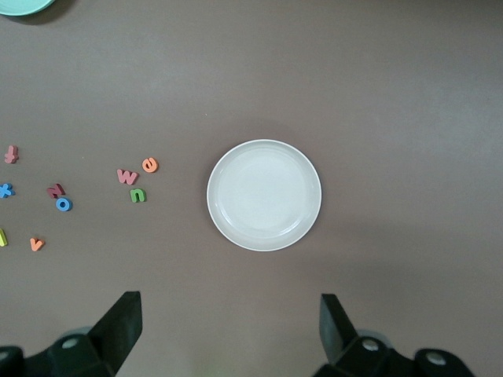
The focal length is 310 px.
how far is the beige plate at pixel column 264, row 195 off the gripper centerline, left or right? About 34 millimetres right, I think.
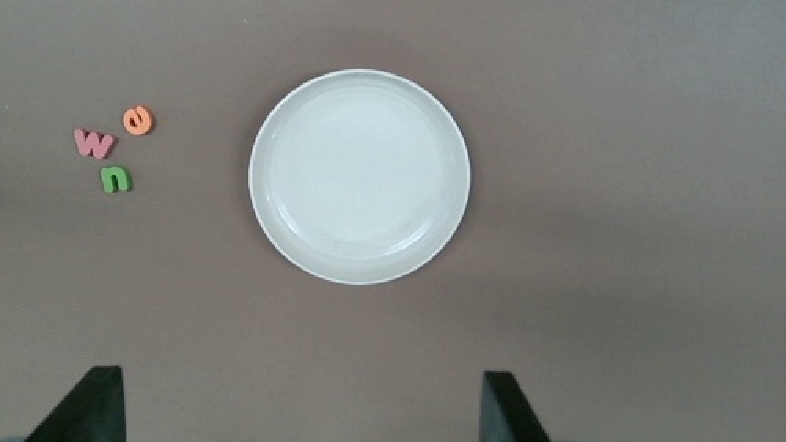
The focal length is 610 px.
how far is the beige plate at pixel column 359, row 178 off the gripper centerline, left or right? About 25 millimetres right, I think.
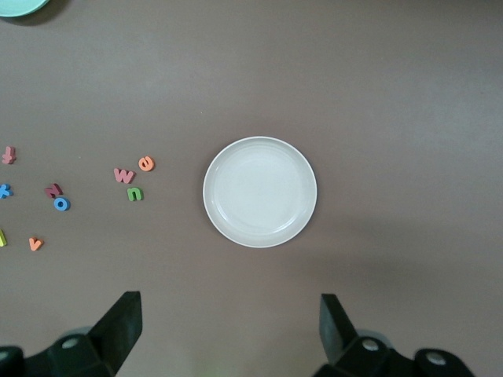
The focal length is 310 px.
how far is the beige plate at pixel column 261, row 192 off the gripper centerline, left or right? About 29 millimetres right, I think.
